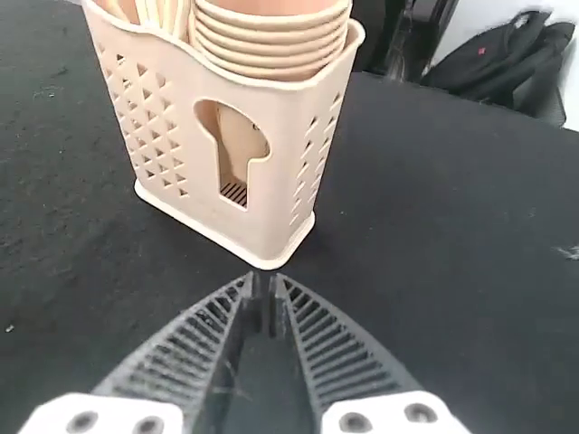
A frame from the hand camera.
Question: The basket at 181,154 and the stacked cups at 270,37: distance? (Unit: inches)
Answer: Close to 4.0 inches.

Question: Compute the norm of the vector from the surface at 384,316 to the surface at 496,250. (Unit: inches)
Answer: approx 4.2 inches

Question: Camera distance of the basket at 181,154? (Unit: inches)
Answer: Estimated at 10.0 inches.

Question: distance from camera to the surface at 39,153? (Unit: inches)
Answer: Close to 12.8 inches.

